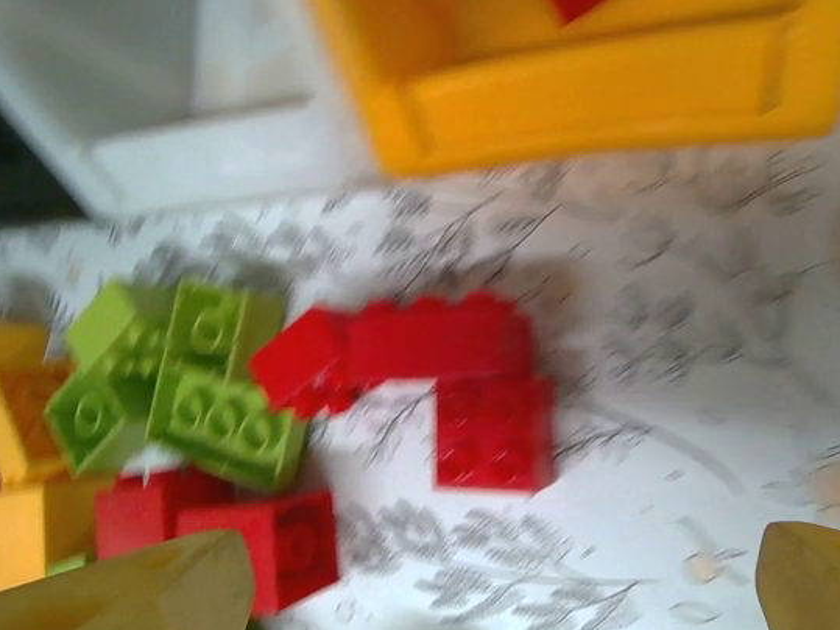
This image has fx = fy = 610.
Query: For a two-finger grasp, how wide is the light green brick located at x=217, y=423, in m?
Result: 0.033 metres
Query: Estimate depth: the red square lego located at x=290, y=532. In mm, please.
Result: 188 millimetres
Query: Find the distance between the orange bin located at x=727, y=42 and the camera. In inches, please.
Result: 5.3 inches
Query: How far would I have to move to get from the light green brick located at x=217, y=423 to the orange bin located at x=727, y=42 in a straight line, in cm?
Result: 20.0 centimetres
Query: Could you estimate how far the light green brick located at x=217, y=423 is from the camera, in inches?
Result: 8.6 inches
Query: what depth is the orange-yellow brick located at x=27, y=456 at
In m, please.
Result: 0.219 metres
